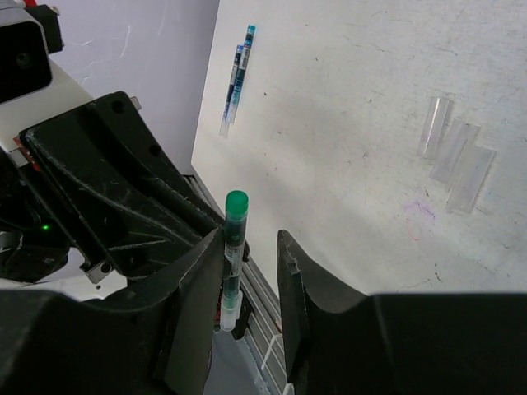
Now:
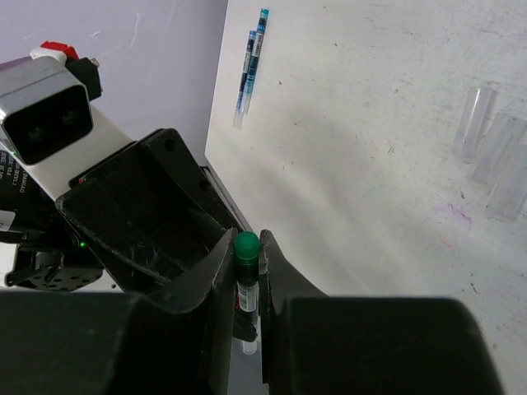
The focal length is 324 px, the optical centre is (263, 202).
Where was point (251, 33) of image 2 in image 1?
[238, 47]
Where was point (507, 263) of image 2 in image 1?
[465, 252]
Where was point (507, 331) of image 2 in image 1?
hidden
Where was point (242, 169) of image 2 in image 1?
[228, 176]
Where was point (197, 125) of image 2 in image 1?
[184, 134]
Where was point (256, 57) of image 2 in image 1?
[243, 69]
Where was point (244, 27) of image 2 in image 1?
[231, 42]
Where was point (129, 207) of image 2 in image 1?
moved
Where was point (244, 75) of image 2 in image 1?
[231, 86]
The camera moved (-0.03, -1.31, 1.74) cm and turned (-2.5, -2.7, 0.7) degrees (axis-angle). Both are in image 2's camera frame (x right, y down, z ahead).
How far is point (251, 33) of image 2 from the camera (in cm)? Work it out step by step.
Same point in image 1: (238, 47)
Lens distortion: small
Corrected for the turn = (238, 47) rotated by (2.5, 2.7, -0.7) degrees = (251, 30)
Shift in y = 30 - 33 = -3 px, too small to triangulate
Depth ≈ 45.8 cm
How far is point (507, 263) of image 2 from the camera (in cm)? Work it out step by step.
Same point in image 1: (465, 252)
Lens distortion: small
Corrected for the turn = (465, 252) rotated by (2.5, 2.7, -0.7) degrees = (486, 236)
Shift in y = 236 - 263 = -27 px
Pixels from centre = 236 - 202 = 34 px
Depth = (focal length × move down - pixels from centre × move ahead) / shift = (324 × (-1.31) - 34 × 1.74) / (-27) = (-424.44 - 59.16) / (-27) = -483.6 / (-27) = 17.9 cm
